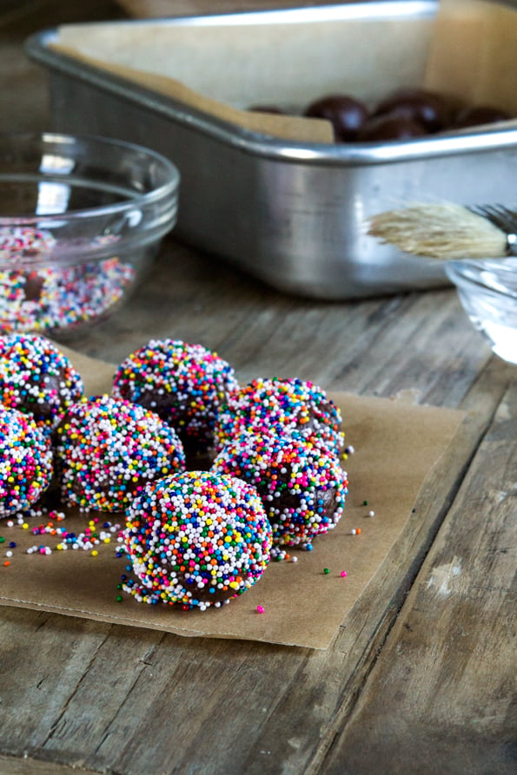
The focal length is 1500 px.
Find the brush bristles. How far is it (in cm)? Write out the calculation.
Pixel: (440, 232)
Endpoints: (370, 223), (506, 240)
Apparent size = √((506 − 370)² + (240 − 223)²) = 137 px
True size ≈ 3.6 cm
Distance = focal length × true size ÷ apparent size = 1500 × 3.6 ÷ 137 = 39.4 cm
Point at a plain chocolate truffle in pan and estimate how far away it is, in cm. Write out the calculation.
Pixel: (416, 108)
Endpoints: (381, 100), (448, 114)
Apparent size = √((448 − 381)² + (114 − 100)²) = 68 px
True size ≈ 2.5 cm
Distance = focal length × true size ÷ apparent size = 1500 × 2.5 ÷ 68 = 55.1 cm
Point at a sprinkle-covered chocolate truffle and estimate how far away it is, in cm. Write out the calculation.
Pixel: (195, 541)
Endpoints: (124, 581), (263, 513)
Apparent size = √((263 − 124)² + (581 − 513)²) = 155 px
True size ≈ 3.4 cm
Distance = focal length × true size ÷ apparent size = 1500 × 3.4 ÷ 155 = 32.9 cm
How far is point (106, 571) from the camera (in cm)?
34.7
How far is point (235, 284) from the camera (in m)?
0.482
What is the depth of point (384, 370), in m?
0.432
